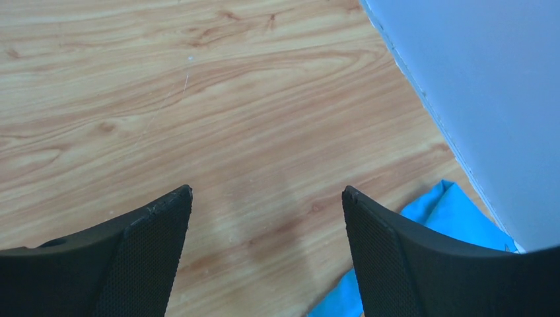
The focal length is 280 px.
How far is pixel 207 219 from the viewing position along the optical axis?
19.3 centimetres

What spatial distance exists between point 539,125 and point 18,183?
1.280ft

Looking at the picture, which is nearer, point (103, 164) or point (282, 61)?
point (103, 164)

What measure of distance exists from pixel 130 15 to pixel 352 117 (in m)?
0.203

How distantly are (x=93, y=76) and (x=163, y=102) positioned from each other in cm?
5.3

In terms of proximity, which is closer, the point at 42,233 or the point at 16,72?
the point at 42,233

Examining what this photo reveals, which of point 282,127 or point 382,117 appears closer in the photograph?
point 282,127

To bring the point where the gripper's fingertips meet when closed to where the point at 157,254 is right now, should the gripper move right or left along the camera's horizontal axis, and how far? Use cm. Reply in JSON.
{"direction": "left", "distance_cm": 3.9}

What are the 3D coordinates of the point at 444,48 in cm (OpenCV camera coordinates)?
(16.9, -10.9, 28.4)

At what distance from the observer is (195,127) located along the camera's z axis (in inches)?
8.34

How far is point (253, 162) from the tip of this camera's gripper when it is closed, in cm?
6.7

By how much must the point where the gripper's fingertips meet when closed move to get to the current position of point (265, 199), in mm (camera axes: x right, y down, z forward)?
(-2, 12, 58)

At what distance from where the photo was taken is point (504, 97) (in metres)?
0.253

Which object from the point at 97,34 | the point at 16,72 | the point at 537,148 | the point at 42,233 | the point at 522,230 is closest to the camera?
the point at 42,233

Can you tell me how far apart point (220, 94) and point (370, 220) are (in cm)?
16.3

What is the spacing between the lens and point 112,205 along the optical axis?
0.183m

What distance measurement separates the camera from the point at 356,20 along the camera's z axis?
0.945 ft

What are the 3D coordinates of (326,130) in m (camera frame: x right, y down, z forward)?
(0.041, -0.022, 0.237)

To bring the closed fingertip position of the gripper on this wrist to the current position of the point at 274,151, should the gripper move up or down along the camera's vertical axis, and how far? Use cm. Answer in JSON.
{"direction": "up", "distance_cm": 2.4}

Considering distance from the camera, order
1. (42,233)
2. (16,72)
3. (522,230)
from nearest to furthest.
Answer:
(42,233), (16,72), (522,230)

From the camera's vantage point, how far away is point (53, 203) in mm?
175

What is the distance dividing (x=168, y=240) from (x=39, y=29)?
0.674 ft

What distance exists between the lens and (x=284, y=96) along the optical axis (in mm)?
239

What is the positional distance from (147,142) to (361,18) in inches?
9.42

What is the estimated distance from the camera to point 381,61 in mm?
277

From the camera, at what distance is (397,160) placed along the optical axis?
0.801 ft

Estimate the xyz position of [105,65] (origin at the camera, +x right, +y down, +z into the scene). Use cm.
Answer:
(-12.9, -6.8, 21.1)
